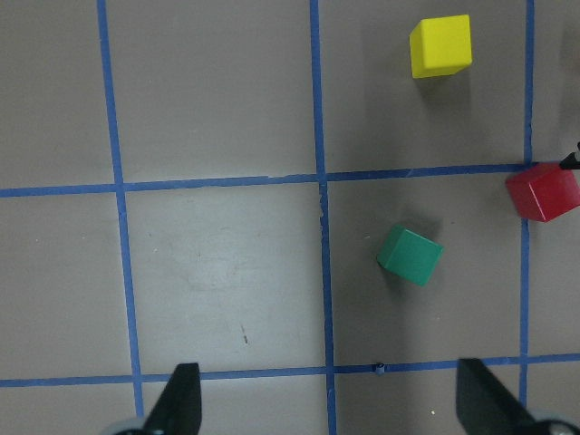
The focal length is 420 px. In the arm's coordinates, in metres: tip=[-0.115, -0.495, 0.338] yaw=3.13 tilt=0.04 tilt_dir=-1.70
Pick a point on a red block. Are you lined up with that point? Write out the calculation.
Red block: pixel (545, 192)
Going straight down, the gripper lands at: (303, 247)
Error right in the image ~ 0.256 m
Error up in the image ~ 0.060 m
Image right, in the arm's axes = (cos(yaw), sin(yaw)) = (cos(3.13), sin(3.13)) = (-1.000, 0.012)
Image up, in the arm's axes = (-sin(yaw), cos(yaw)) = (-0.012, -1.000)
Move = error right * image right + error up * image up = 0.256 * (-1.000, 0.012) + 0.060 * (-0.012, -1.000) = (-0.257, -0.057) m
Goal = tip + move = (-0.115, -0.495) + (-0.257, -0.057) = (-0.372, -0.552) m
Distance to move = sqrt((-0.257)**2 + (-0.057)**2) = 0.263 m
Lined up (within 0.02 m)? 0.263 >= 0.02, so no
